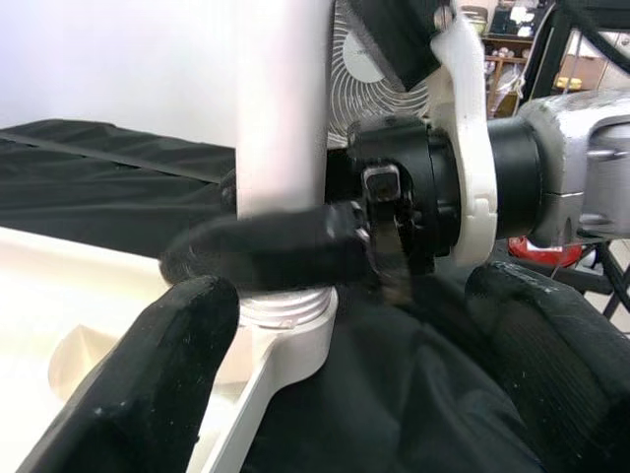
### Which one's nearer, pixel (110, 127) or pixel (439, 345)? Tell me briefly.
Pixel (439, 345) is closest.

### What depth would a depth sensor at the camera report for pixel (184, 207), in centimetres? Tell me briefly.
Looks like 34.4 centimeters.

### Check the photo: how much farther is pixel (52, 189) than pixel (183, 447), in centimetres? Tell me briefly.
It's 28.9 centimeters farther away.

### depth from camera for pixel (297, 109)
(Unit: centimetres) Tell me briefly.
That's 14.8 centimeters.

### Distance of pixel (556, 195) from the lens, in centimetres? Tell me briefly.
It's 12.9 centimeters away.

